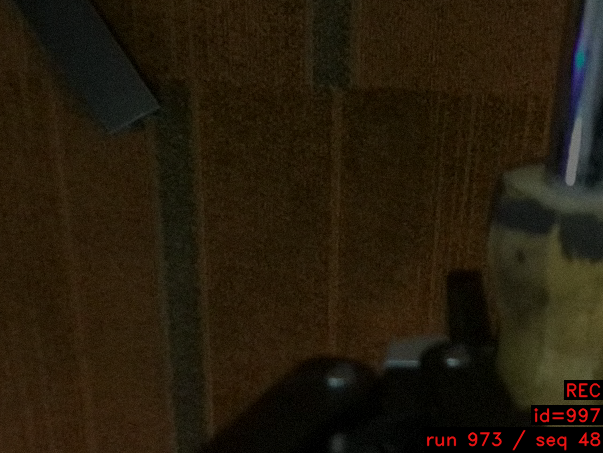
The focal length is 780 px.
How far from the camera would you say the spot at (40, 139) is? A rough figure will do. 99 centimetres
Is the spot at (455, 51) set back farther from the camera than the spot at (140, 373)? No
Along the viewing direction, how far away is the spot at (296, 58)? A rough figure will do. 91 centimetres
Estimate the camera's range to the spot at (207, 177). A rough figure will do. 98 centimetres
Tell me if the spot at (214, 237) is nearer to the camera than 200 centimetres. Yes
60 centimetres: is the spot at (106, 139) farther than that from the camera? Yes
